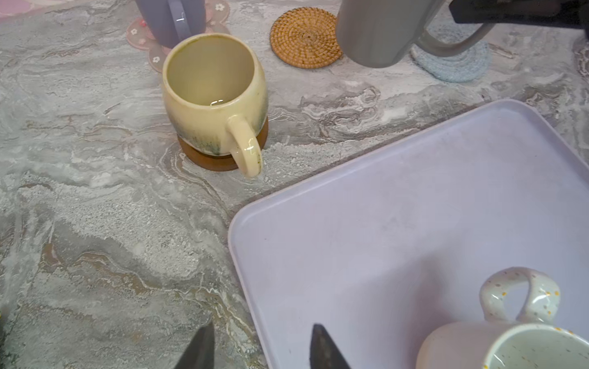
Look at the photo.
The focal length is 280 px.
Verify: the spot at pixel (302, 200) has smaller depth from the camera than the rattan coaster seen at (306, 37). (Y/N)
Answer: Y.
